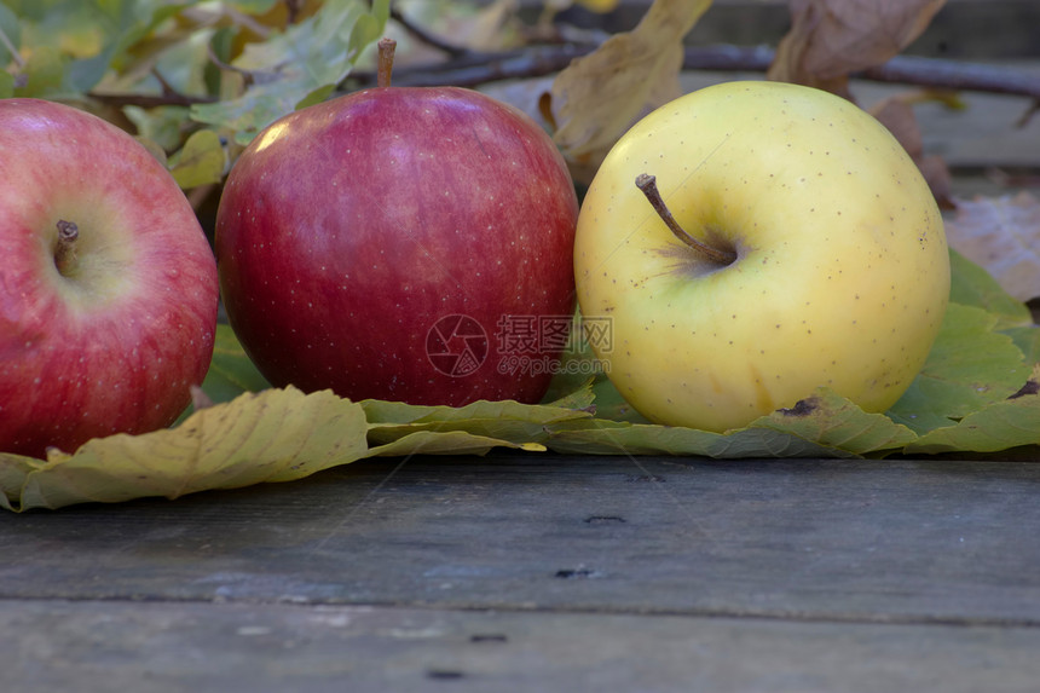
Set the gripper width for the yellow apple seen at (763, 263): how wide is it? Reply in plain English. Width-wise, the yellow apple seen at (763, 263) comes in at 7.4 cm.
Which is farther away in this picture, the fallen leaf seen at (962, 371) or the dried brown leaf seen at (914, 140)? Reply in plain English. Ranking the fallen leaf seen at (962, 371) and the dried brown leaf seen at (914, 140) by depth, the farther comes out as the dried brown leaf.
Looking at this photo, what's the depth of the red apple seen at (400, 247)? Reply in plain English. The scene depth at the red apple seen at (400, 247) is 31.5 cm.
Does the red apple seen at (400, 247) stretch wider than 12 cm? Nope
